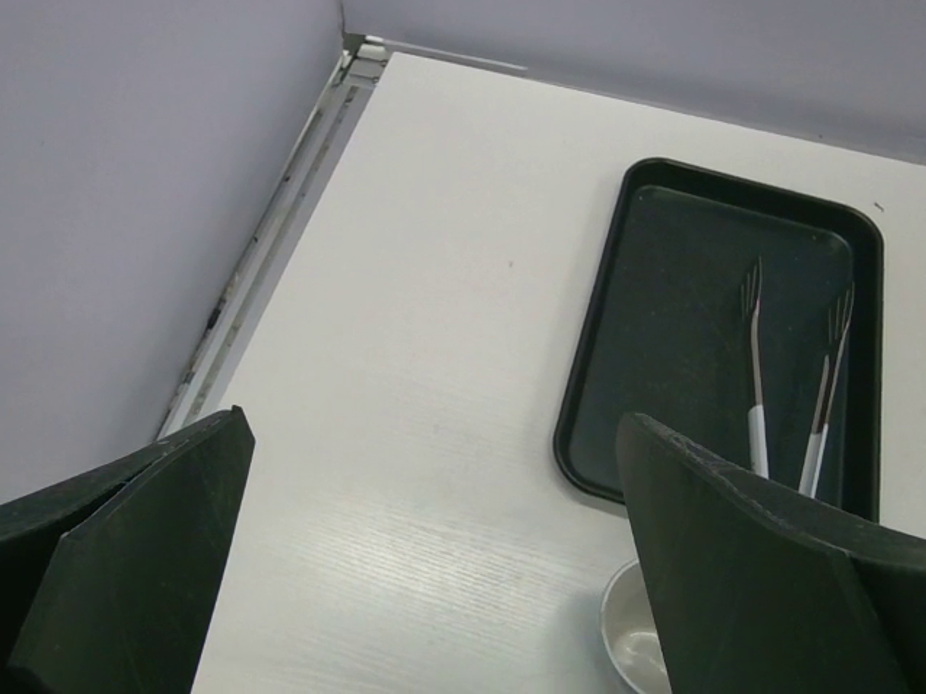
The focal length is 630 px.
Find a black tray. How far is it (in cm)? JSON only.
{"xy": [701, 220], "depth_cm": 59.3}
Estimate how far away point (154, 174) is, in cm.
46.3
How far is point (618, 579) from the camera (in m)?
0.427
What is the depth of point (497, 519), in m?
0.466
